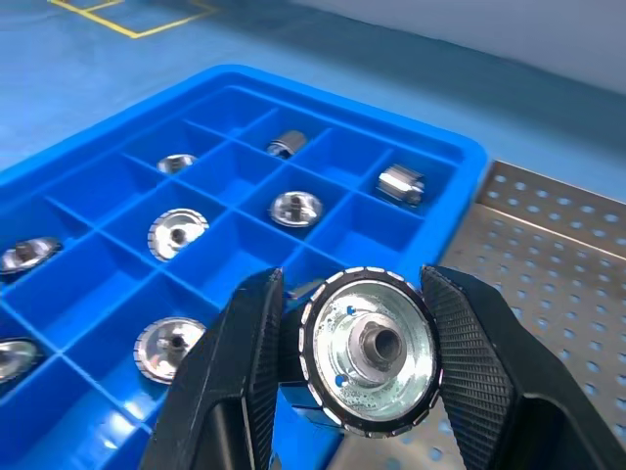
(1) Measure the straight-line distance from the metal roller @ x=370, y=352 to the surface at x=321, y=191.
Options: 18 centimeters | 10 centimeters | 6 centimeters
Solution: 18 centimeters
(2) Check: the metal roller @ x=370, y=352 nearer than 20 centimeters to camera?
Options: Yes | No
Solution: Yes
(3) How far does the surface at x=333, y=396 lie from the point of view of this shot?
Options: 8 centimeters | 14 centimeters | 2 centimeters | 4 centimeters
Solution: 8 centimeters
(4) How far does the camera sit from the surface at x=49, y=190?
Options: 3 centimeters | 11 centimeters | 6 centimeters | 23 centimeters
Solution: 23 centimeters
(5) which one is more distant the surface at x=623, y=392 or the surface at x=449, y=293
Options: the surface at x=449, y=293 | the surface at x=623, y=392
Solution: the surface at x=623, y=392
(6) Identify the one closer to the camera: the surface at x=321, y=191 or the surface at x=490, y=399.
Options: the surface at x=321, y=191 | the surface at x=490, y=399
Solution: the surface at x=490, y=399
